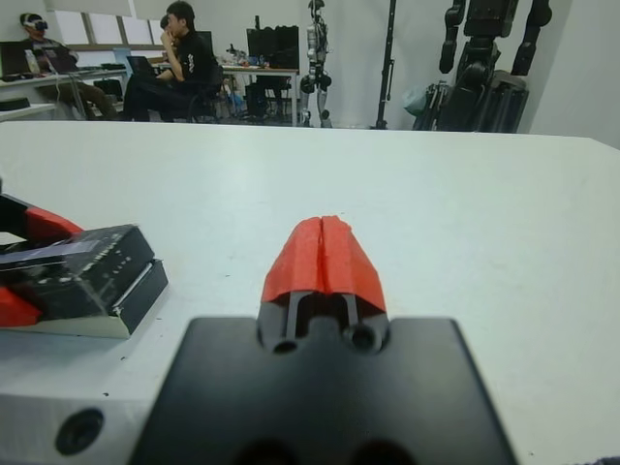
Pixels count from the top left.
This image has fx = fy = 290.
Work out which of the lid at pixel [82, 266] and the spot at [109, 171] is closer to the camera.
lid at pixel [82, 266]

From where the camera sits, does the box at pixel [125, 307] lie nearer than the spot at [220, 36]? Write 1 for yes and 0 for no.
1

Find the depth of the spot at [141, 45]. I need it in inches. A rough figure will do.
122

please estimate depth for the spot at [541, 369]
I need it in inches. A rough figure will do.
6

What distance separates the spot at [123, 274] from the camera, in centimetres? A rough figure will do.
16

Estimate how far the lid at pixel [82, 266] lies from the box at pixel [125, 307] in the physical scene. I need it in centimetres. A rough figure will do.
3

